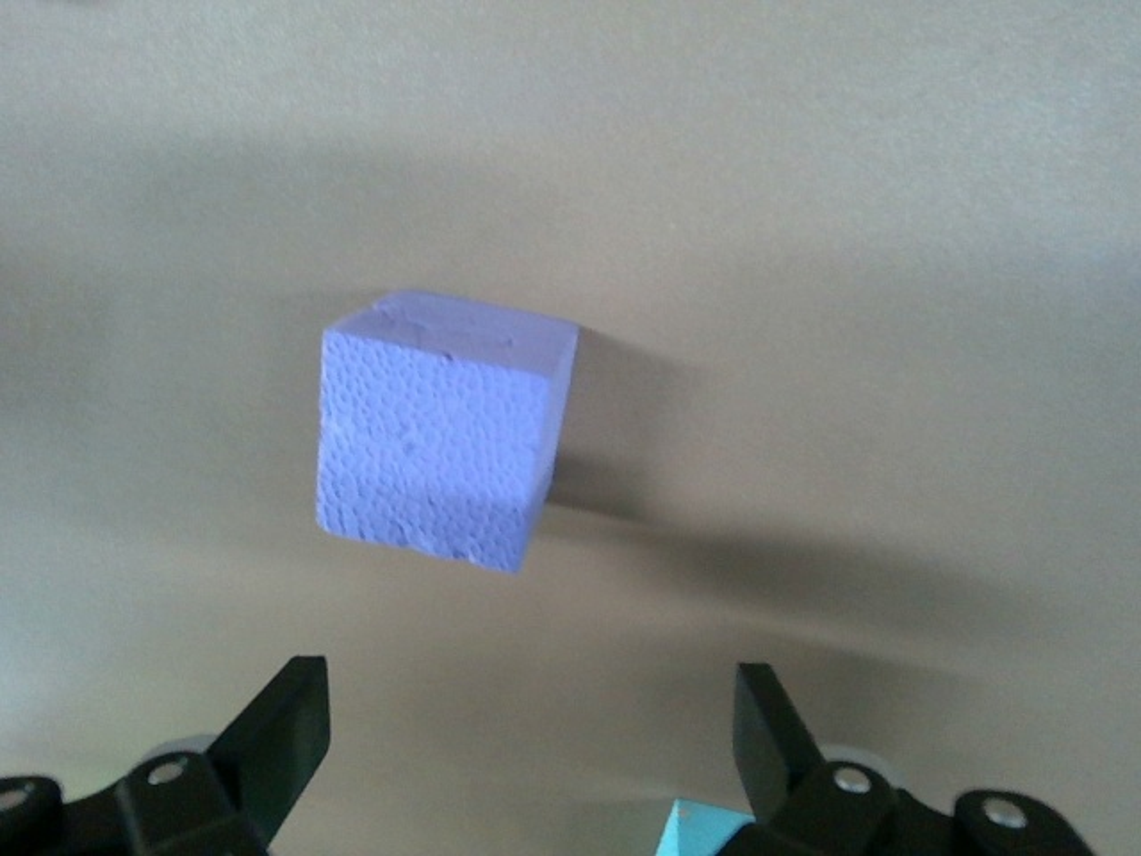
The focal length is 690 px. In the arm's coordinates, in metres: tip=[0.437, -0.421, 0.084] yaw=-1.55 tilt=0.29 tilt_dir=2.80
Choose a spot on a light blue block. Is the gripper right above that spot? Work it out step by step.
Light blue block: pixel (699, 828)
Going straight down, the gripper lands at: (573, 519)
Offset right in the picture ≈ 0.052 m
Offset up in the picture ≈ -0.144 m
Picture right, in the arm's axes = (cos(yaw), sin(yaw)) = (cos(-1.55), sin(-1.55)) = (0.021, -1.000)
Picture up, in the arm's axes = (-sin(yaw), cos(yaw)) = (1.000, 0.021)
Move = offset right × picture right + offset up × picture up = 0.052 × (0.021, -1.000) + (-0.144) × (1.000, 0.021) = (-0.143, -0.055) m
New position = tip + move = (0.437, -0.421) + (-0.143, -0.055) = (0.294, -0.476) m
Distance to move = √((-0.143)² + (-0.055)²) = 0.153 m
Lined up (within 0.02 m)? 0.153 ≥ 0.02, so no
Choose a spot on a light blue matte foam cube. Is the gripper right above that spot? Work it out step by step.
Light blue matte foam cube: pixel (441, 387)
Going straight down, the gripper lands at: (573, 519)
Offset right in the picture ≈ -0.025 m
Offset up in the picture ≈ 0.068 m
Picture right, in the arm's axes = (cos(yaw), sin(yaw)) = (cos(-1.55), sin(-1.55)) = (0.021, -1.000)
Picture up, in the arm's axes = (-sin(yaw), cos(yaw)) = (1.000, 0.021)
Move = offset right × picture right + offset up × picture up = -0.025 × (0.021, -1.000) + 0.068 × (1.000, 0.021) = (0.067, 0.026) m
New position = tip + move = (0.437, -0.421) + (0.067, 0.026) = (0.504, -0.395) m
Distance to move = √(0.067² + 0.026²) = 0.072 m
Lined up (within 0.02 m)? 0.072 ≥ 0.02, so no
